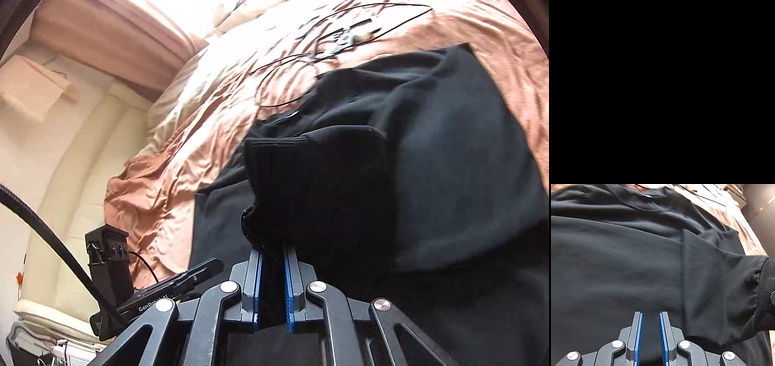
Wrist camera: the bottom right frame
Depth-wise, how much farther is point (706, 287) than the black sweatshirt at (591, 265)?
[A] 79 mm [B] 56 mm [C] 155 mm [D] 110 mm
B

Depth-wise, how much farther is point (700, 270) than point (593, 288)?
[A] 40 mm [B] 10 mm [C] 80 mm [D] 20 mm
C

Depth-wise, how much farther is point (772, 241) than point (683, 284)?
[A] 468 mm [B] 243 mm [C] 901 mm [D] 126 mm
C

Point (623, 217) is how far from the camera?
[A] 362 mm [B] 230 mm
B

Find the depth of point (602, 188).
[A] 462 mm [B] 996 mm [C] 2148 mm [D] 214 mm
D

